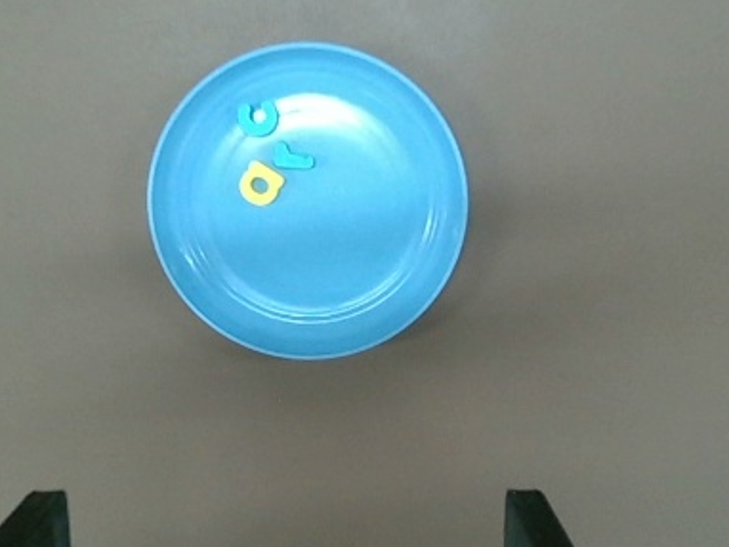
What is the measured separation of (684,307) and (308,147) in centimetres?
27.1

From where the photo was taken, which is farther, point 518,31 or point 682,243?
point 682,243

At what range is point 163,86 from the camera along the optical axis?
45.9 centimetres

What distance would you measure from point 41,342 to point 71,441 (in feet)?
0.24

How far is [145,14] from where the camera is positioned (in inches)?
17.67

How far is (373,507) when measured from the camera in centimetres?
52.7

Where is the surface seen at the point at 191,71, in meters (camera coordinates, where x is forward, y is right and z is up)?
(0.458, -0.110, 0.128)

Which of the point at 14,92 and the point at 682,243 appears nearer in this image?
the point at 14,92

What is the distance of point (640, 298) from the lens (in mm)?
499

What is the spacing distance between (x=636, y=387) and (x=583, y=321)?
0.200ft

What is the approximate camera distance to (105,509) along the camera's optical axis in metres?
0.52

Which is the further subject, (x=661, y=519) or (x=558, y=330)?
(x=661, y=519)

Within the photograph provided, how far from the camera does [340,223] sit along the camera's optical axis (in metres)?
0.47

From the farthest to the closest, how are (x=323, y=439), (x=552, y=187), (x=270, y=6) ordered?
(x=323, y=439)
(x=552, y=187)
(x=270, y=6)

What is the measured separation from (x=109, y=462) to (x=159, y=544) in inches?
2.76

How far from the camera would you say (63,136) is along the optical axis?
1.524ft

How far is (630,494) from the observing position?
20.85 inches

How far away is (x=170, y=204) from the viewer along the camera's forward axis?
456 millimetres

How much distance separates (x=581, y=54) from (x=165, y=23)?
10.32 inches

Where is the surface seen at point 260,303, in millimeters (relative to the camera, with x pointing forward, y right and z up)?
(481, -68, -19)

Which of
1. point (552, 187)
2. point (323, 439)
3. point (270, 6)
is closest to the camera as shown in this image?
point (270, 6)

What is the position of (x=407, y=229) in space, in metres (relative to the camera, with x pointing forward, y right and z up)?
(0.475, 0.027, 0.029)

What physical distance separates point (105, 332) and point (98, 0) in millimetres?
216
